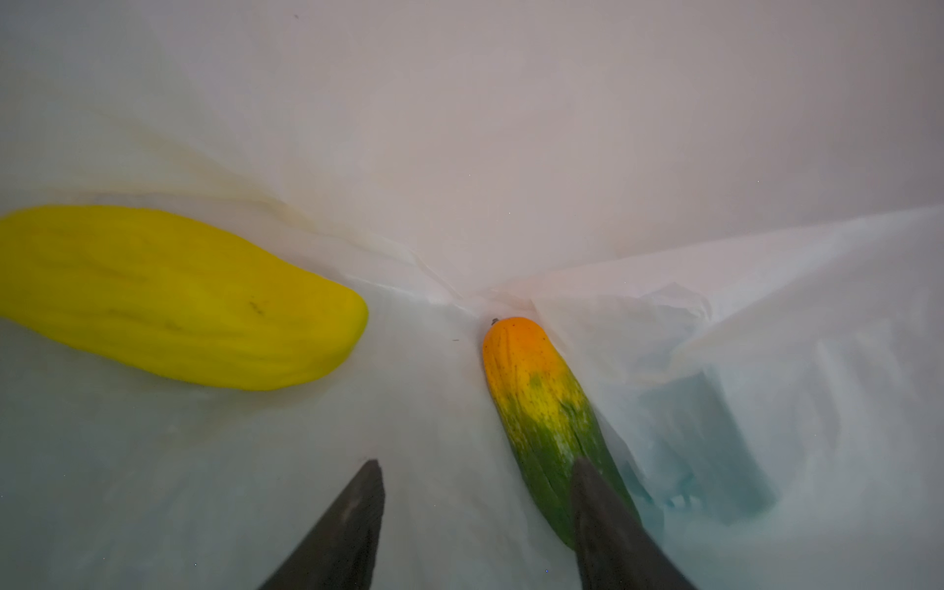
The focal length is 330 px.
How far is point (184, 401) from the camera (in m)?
0.135
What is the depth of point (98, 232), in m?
0.112
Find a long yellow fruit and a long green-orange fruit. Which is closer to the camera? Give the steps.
Long yellow fruit: pixel (145, 287), depth ≈ 11.3 cm
Long green-orange fruit: pixel (548, 421), depth ≈ 17.6 cm
Depths: 11.3 < 17.6
Answer: long yellow fruit
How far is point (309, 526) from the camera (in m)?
0.134
